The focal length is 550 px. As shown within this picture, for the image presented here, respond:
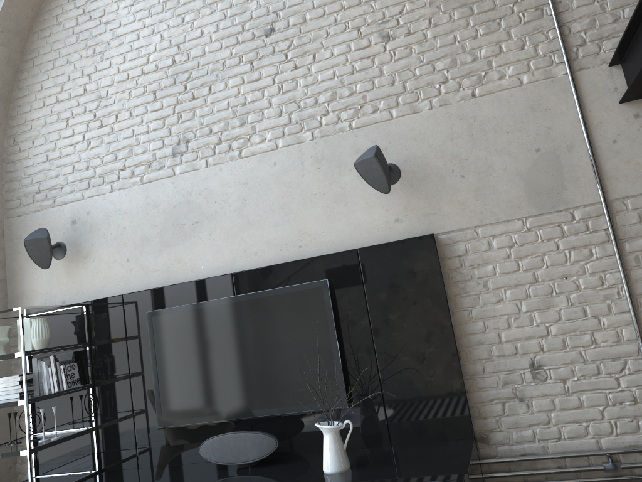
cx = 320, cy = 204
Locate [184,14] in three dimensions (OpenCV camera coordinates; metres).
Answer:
(-1.04, -1.45, 4.23)

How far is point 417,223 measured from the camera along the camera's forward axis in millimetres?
3451

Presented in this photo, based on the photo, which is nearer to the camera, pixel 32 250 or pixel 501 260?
pixel 501 260

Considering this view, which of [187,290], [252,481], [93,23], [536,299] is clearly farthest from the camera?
[93,23]

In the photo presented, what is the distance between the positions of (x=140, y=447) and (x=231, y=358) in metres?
0.93

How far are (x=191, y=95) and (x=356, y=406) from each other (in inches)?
96.8

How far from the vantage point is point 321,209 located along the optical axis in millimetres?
3660

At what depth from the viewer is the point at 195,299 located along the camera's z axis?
3.76 meters

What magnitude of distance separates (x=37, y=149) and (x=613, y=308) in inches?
169

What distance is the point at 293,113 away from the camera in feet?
12.6

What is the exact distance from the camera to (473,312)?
3.28 m

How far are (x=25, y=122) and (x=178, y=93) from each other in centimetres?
145

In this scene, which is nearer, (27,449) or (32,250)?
(27,449)

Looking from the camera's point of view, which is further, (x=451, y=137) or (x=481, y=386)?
(x=451, y=137)

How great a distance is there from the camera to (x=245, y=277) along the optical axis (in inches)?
144

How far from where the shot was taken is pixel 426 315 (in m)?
3.27

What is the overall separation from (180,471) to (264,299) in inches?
46.3

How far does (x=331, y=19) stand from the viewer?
3.82m

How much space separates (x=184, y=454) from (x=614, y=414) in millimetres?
2605

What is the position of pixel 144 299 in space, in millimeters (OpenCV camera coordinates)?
(-1237, 663, 3887)

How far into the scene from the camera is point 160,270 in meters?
3.98

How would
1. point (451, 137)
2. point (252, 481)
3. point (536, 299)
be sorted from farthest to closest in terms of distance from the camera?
point (451, 137) → point (536, 299) → point (252, 481)

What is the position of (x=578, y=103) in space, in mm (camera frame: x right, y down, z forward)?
(1496, -587, 3226)
